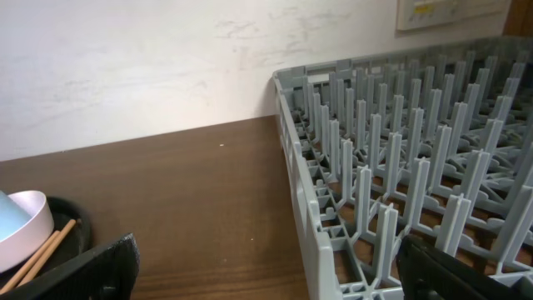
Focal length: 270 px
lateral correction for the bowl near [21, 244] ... Left
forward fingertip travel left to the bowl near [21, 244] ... 0.167 m
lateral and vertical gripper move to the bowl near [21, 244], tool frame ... 0.288 m to the left, then 0.163 m down
